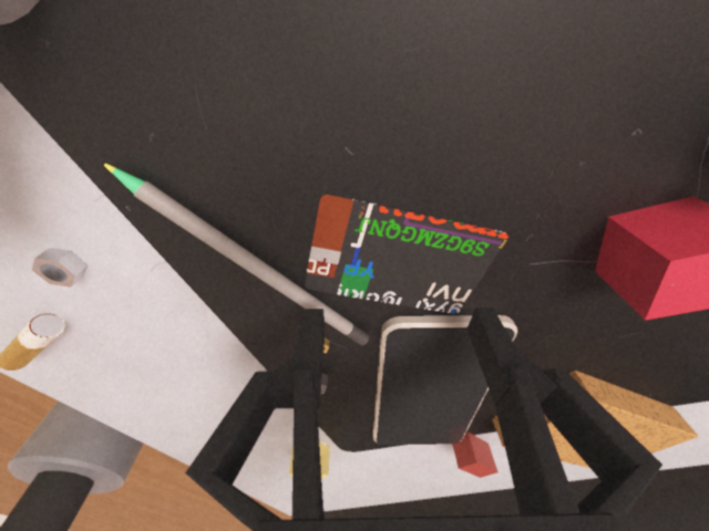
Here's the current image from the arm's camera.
Euclidean distance to the battery from fingertips:
0.194 meters
the block at [474, 456] left-right relation to gripper:
right
the block at [474, 456] depth from viewpoint:
0.246 meters
left or right from the fingertips to the nut at [63, 261]:
left
L/R of the surface at [42, 180] w.r.t. gripper:
left
